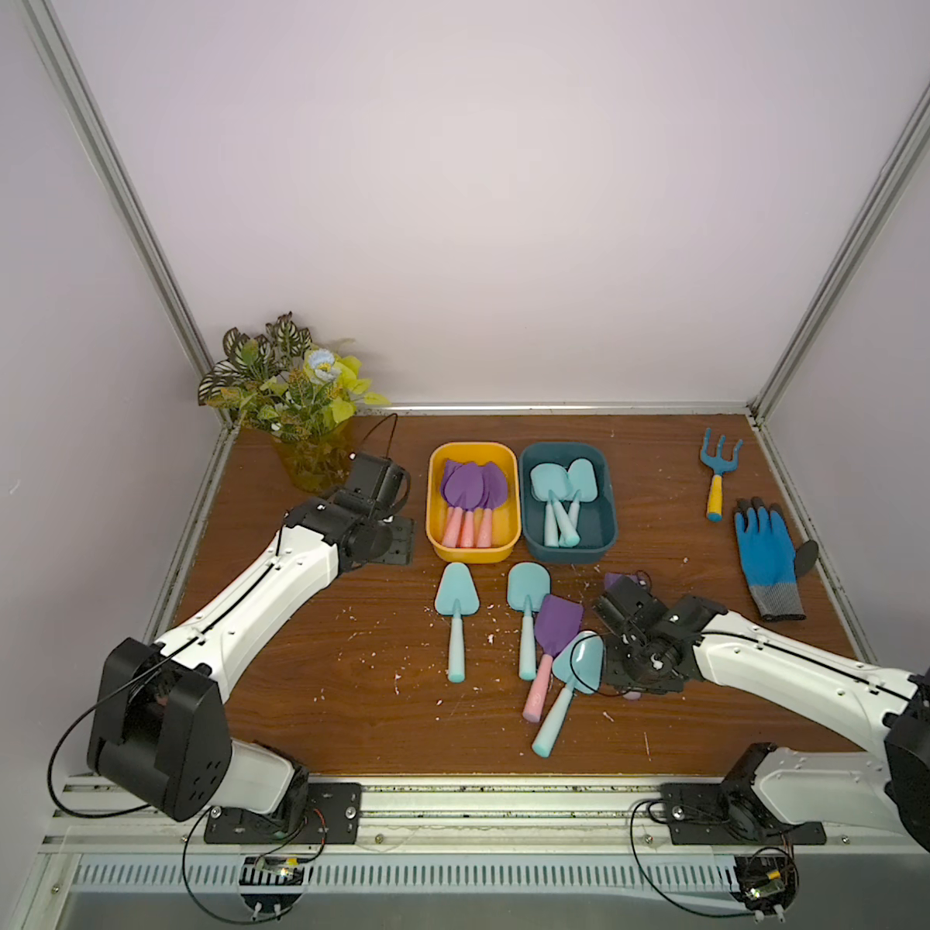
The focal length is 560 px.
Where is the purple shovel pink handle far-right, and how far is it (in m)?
(492, 481), 1.090 m
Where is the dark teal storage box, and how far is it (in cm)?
(599, 526), 102.7 cm
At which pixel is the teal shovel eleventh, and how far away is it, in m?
(581, 473), 1.089 m
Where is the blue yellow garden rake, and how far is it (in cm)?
(718, 464), 112.7 cm
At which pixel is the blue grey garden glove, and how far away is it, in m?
(774, 563), 0.979 m
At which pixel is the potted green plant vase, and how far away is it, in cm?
(308, 398), 99.0 cm
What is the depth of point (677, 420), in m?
1.22
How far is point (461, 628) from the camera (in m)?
0.91
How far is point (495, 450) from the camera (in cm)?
108.1
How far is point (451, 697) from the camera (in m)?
0.85
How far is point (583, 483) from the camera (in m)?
1.08
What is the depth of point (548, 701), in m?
0.83
